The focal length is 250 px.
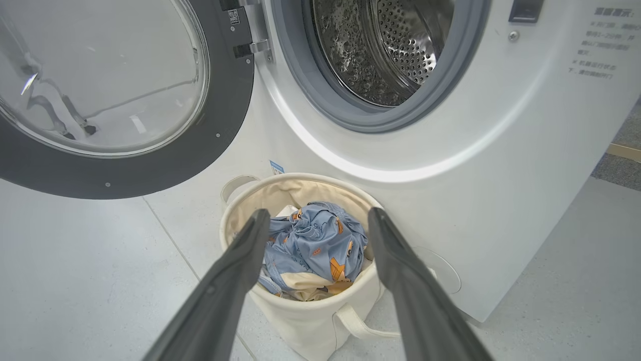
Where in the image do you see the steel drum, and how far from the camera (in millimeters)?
(380,45), 646 millimeters

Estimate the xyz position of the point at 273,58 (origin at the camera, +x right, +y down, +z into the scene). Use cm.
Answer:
(-8.8, -24.0, 48.4)

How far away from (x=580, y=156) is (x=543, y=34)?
4.38 inches

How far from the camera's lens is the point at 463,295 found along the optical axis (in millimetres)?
409

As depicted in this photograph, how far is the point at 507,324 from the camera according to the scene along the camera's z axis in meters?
0.435

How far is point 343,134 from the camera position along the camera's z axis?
460 mm

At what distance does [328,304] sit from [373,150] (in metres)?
0.253

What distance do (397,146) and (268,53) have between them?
317 mm

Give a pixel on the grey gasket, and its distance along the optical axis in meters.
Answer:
(295,75), 0.471 meters

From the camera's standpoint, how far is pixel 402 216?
0.418m

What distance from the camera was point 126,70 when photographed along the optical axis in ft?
1.210

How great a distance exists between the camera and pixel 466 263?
0.368 m

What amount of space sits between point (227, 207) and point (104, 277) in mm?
453

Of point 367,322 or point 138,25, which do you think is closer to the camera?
point 138,25

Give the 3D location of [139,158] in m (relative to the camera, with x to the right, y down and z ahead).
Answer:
(-0.314, -0.037, 0.431)

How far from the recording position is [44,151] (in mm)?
347

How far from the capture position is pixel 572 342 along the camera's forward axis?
397 mm

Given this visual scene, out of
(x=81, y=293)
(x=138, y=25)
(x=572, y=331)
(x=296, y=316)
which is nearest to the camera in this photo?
(x=296, y=316)

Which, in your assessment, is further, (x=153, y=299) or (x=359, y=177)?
(x=153, y=299)
